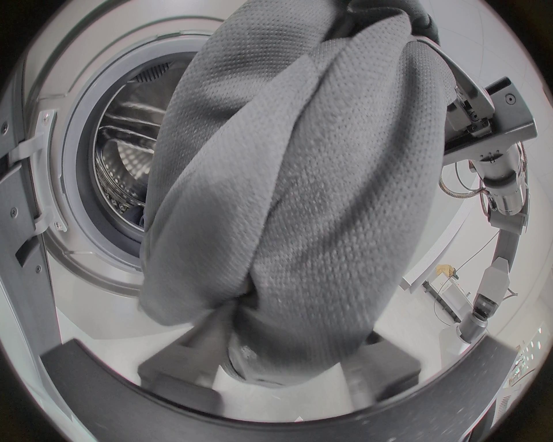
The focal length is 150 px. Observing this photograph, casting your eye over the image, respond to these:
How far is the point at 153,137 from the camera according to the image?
27.5cm
